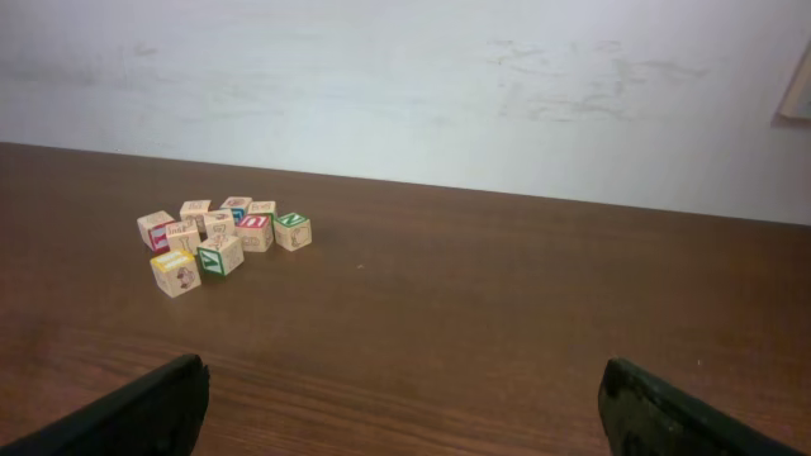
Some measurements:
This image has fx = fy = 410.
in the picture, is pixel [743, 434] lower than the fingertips Yes.
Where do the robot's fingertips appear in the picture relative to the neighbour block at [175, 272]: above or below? Below.
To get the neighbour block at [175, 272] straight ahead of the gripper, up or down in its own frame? Down.
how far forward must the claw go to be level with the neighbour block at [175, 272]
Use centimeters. 25.4 centimeters.
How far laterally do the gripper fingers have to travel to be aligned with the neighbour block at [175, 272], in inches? 8.3 inches to the left.
